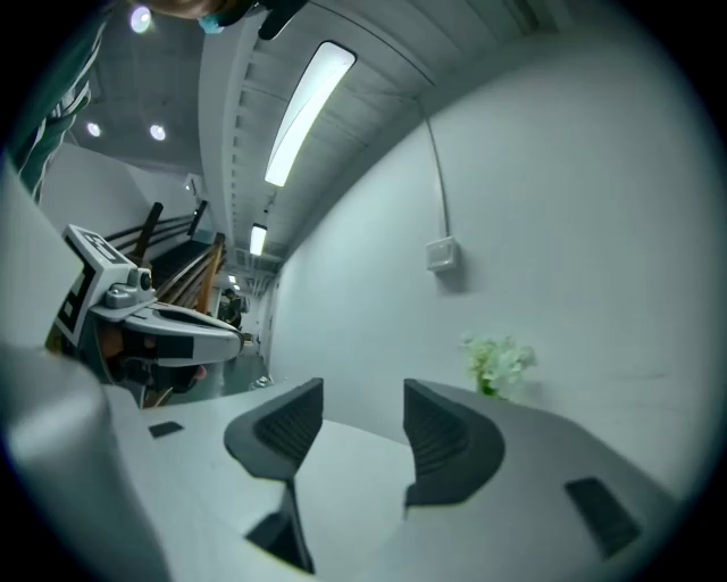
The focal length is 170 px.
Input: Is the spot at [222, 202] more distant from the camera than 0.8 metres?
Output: yes
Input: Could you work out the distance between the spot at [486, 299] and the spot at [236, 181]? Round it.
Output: 2.55 metres
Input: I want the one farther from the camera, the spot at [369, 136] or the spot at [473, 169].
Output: the spot at [369, 136]
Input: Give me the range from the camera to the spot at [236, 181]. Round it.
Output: 1.53 metres
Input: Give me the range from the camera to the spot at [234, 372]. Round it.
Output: 2.52 metres
